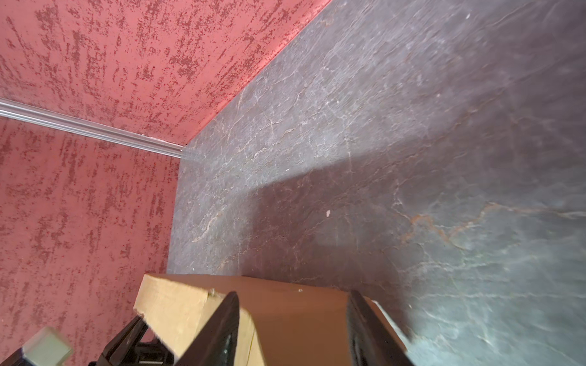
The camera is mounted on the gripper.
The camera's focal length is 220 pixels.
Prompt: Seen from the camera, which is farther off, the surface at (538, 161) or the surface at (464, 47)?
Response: I think the surface at (464, 47).

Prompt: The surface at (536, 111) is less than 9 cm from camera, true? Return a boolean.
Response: False

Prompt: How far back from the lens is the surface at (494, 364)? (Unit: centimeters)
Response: It's roughly 14.2 cm from the lens.

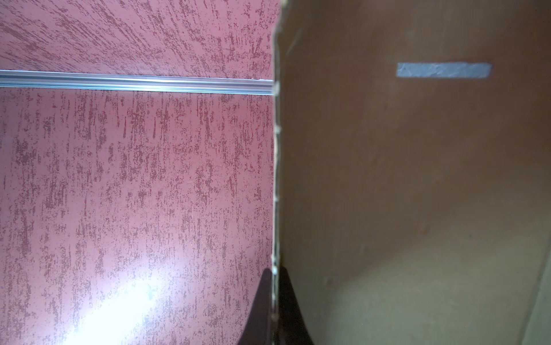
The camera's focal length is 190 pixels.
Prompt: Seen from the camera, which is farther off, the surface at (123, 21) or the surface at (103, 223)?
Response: I think the surface at (103, 223).

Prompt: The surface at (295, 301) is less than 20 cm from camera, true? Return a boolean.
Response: True

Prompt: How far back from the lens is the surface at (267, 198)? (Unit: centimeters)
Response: It's roughly 66.2 cm from the lens.

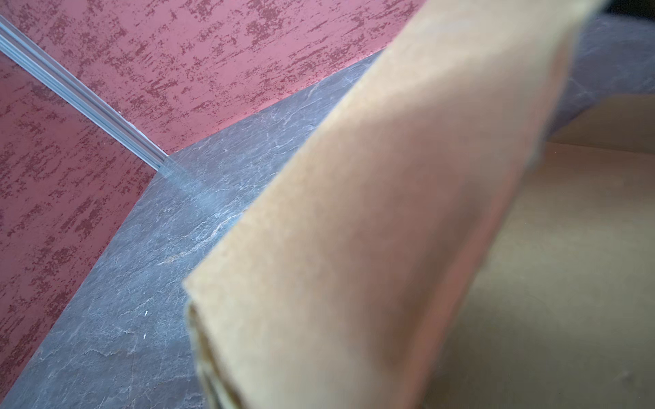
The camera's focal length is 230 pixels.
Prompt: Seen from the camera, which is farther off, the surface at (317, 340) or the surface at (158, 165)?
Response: I think the surface at (158, 165).

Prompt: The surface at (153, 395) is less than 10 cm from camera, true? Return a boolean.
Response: False

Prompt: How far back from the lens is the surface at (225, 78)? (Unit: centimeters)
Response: It's roughly 46.1 cm from the lens.

